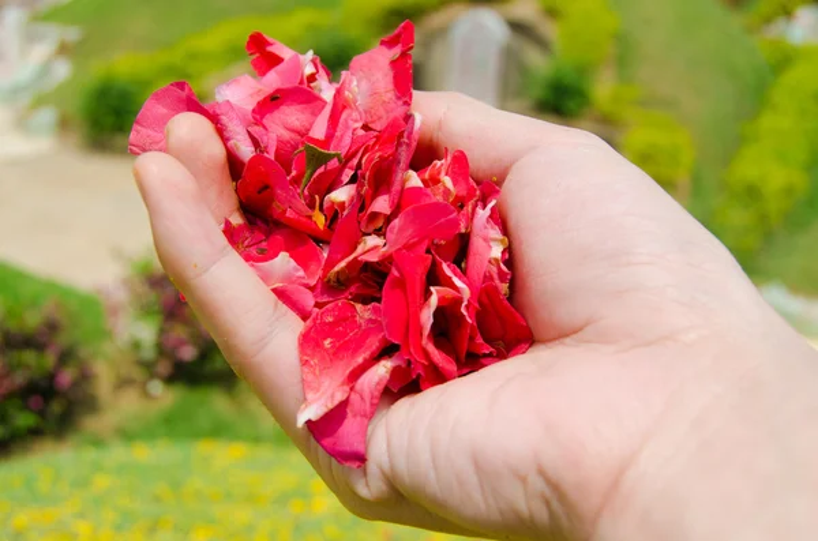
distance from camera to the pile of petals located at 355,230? 31.3cm.
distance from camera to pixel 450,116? 33.4cm.
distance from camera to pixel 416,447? 29.4cm.
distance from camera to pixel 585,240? 30.4cm.
